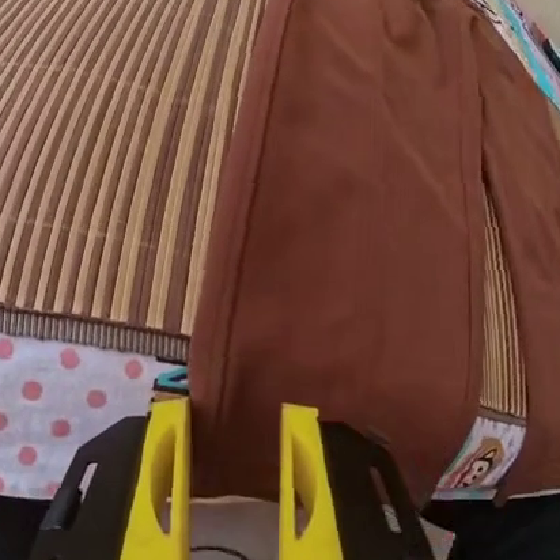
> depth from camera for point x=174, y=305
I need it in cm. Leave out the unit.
17.6
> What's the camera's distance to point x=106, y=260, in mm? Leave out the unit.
166
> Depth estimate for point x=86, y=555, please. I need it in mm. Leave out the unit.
57
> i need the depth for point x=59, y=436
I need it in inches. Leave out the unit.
5.6
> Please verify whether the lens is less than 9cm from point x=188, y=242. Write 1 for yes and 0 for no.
0
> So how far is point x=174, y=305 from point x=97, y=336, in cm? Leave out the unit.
3.9
